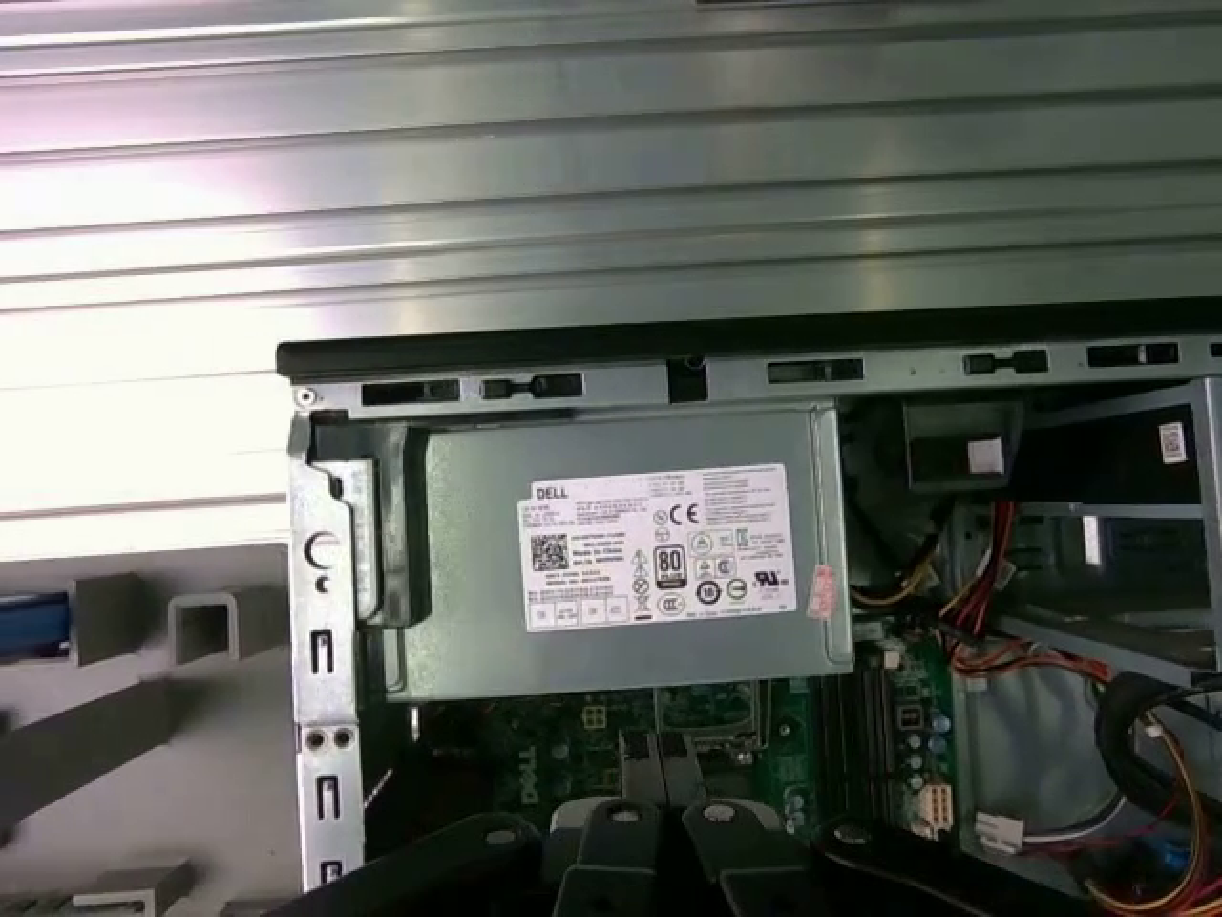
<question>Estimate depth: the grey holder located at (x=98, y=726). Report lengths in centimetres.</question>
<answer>roughly 30.6 cm</answer>
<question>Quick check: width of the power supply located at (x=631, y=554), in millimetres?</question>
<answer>roughly 83 mm</answer>
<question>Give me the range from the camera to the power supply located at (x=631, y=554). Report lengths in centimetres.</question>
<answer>roughly 21.6 cm</answer>
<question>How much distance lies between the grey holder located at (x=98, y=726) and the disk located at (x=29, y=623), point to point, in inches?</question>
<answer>roughly 2.0 in</answer>
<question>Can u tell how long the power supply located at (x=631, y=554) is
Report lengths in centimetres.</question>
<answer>roughly 13.4 cm</answer>
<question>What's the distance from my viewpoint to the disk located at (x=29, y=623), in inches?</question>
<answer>roughly 12.0 in</answer>
